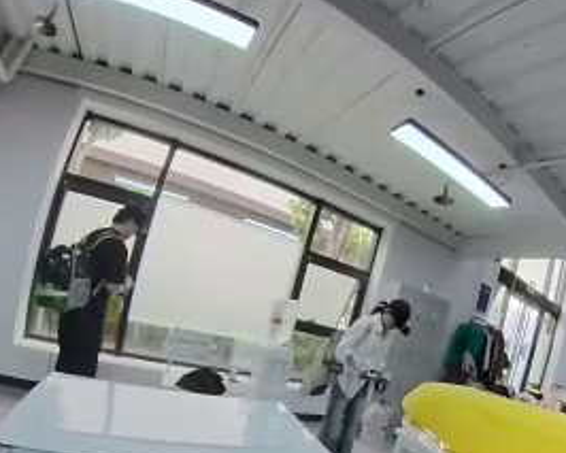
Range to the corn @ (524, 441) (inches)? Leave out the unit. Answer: 4.2
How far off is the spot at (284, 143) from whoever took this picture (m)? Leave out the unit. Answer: 3.470
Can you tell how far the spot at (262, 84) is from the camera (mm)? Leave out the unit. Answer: 2738
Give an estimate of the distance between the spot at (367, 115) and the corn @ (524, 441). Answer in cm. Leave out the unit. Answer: 281.4
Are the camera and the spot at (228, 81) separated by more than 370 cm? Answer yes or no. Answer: no
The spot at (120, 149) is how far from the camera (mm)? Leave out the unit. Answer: 3349
